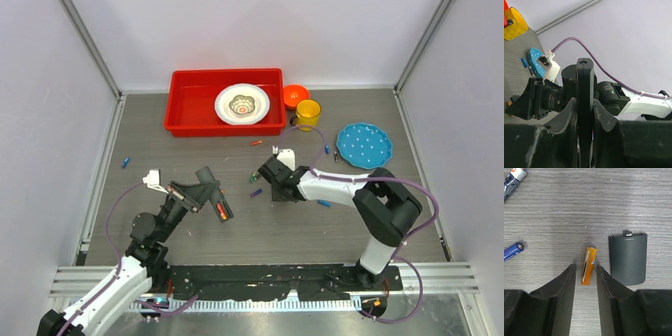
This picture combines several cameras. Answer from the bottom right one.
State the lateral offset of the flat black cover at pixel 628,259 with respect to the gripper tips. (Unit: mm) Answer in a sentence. Seen from the wrist camera, the flat black cover at pixel 628,259 is offset from the fingertips by 45 millimetres to the right.
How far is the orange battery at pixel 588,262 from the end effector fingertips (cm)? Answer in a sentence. The gap from the gripper tips to the orange battery at pixel 588,262 is around 1.1 centimetres.
